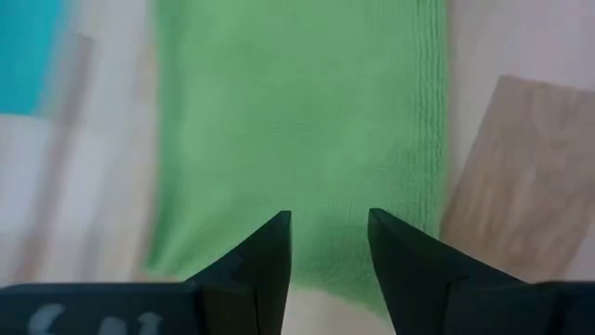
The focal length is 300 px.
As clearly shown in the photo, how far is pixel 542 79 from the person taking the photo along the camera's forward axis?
0.379ft

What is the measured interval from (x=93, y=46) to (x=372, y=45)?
0.707ft

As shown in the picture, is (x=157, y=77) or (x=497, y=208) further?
(x=157, y=77)

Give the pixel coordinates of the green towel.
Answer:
[297,111]

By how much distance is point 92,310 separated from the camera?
36 millimetres

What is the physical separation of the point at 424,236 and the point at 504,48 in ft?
0.30

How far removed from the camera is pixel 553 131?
114mm

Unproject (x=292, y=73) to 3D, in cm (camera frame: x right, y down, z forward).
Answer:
(-0.4, -5.1, 15.6)

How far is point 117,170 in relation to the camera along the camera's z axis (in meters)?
0.21

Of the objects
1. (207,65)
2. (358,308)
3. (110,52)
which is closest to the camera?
(358,308)

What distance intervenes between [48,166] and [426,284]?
298 mm

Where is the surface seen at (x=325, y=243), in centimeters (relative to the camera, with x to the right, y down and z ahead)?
(1.2, 3.5, 14.5)

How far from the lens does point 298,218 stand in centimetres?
15.1

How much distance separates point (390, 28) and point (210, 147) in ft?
0.37

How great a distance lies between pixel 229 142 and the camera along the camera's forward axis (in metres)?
0.17

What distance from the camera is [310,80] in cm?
15.1

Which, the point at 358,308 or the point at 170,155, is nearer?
the point at 358,308

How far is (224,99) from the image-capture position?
0.571ft
